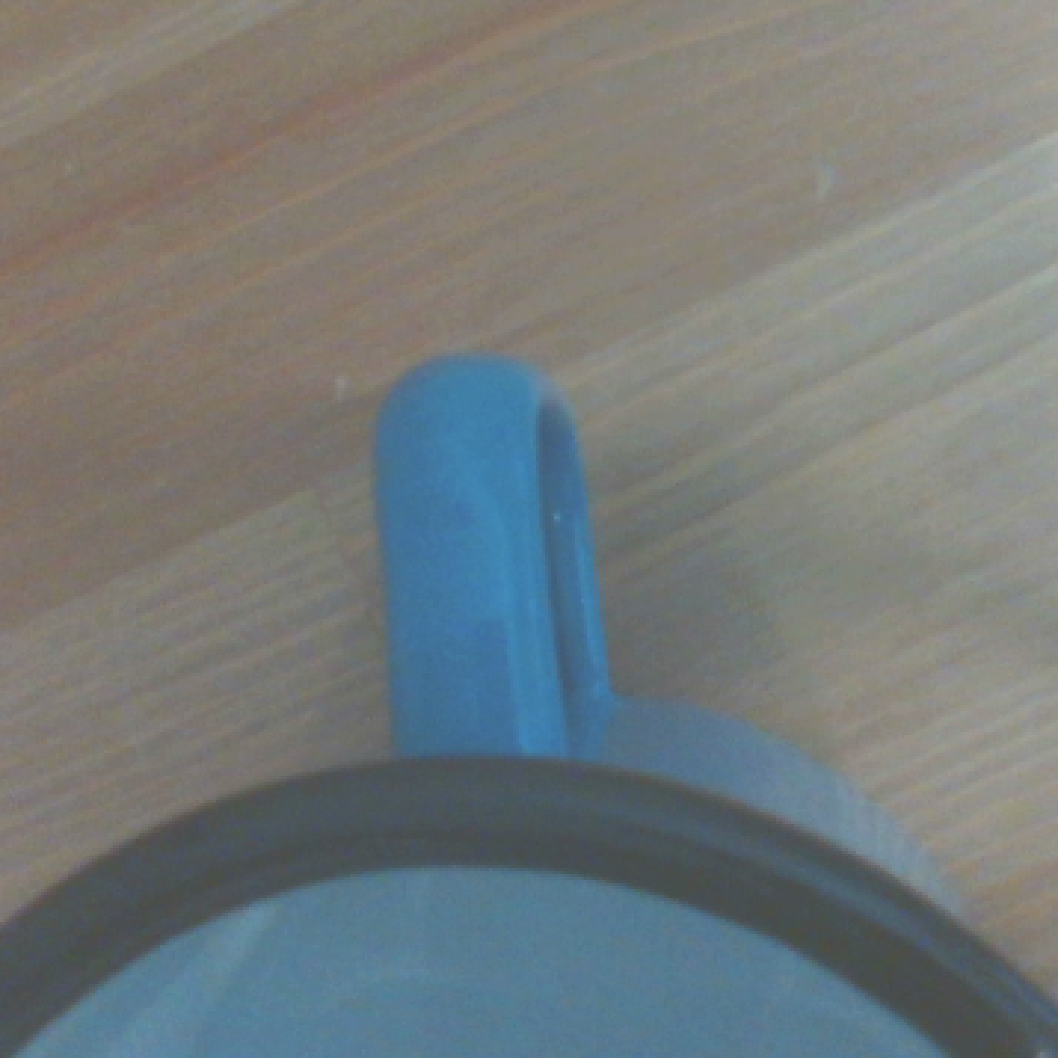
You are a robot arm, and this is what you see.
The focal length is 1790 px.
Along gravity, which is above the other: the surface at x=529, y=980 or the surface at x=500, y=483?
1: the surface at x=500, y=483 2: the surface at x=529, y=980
2

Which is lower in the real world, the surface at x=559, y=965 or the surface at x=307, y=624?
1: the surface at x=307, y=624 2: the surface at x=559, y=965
1

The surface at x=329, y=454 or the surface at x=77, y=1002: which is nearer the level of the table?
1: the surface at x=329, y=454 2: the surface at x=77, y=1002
1

